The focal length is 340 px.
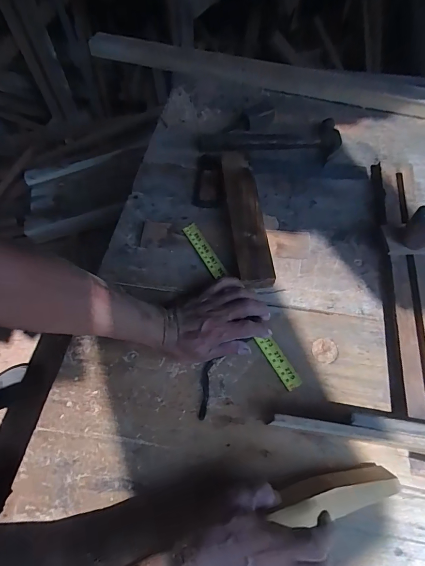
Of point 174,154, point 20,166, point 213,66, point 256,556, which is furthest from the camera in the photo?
point 20,166

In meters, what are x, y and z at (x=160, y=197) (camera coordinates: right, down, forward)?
(-0.091, -0.151, 0.596)

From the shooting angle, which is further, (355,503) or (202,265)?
(202,265)

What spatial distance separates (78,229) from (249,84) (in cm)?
70.3

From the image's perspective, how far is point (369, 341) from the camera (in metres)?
0.466

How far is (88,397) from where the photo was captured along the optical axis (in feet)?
1.432

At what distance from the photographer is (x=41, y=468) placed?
0.399 meters

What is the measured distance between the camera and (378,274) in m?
0.511

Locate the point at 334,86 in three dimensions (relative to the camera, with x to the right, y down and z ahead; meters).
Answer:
(0.258, -0.415, 0.713)

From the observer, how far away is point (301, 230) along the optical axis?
558 millimetres

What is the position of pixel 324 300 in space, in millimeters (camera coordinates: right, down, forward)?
(166, 25, 498)

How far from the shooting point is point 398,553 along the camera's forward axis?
0.356 metres

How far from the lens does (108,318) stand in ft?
1.206

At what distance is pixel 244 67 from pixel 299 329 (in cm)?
60.4

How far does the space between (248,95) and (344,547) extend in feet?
2.575

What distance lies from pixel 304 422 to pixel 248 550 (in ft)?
0.428

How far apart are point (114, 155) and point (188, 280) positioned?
963mm

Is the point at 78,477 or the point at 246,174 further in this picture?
the point at 246,174

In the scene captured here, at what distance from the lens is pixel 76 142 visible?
5.014ft

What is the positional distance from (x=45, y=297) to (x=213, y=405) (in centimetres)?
24.4

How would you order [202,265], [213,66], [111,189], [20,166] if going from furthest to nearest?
[20,166] → [111,189] → [213,66] → [202,265]

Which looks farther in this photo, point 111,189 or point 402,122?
point 111,189

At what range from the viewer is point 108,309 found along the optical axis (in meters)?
0.365
